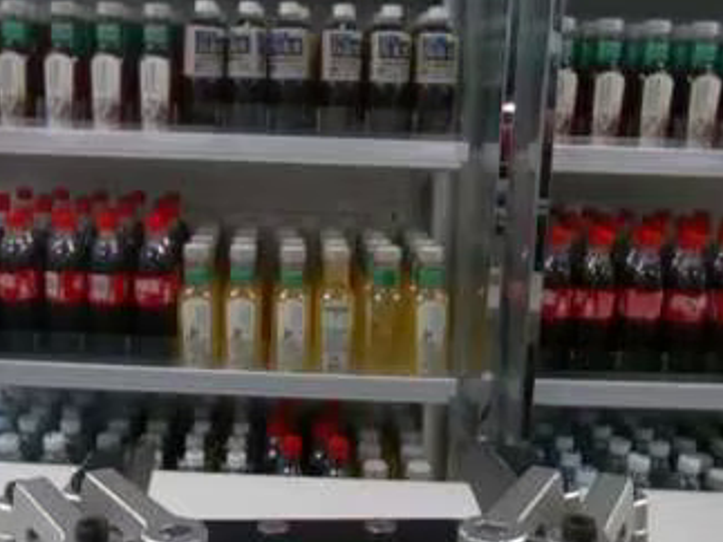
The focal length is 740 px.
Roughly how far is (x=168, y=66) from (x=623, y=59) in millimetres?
709

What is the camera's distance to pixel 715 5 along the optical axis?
4.887 feet

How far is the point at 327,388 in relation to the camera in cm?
114.1

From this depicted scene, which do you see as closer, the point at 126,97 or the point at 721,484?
the point at 126,97

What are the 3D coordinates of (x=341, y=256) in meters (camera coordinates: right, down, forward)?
(-0.035, -0.022, 1.155)

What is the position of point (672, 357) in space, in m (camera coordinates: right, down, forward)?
(0.485, 0.136, 1.233)

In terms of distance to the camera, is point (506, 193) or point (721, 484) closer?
point (506, 193)

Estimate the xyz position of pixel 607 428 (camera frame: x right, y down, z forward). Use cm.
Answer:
(42.4, 27.6, 135.3)

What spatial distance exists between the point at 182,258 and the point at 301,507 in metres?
0.666

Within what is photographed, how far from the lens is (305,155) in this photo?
43.91 inches

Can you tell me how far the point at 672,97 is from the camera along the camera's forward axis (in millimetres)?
1224

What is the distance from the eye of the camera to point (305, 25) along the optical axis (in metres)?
1.139

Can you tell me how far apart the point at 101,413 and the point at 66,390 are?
82mm

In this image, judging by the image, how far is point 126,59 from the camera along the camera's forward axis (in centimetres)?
110.7

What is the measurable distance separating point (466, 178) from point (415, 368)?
306 mm

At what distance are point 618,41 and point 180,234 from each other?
0.756 m

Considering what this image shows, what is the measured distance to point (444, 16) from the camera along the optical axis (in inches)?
45.72

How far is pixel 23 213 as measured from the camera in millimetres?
1103

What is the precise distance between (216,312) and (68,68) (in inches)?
17.29

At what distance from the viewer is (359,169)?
145.4 centimetres

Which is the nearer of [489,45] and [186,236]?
[489,45]
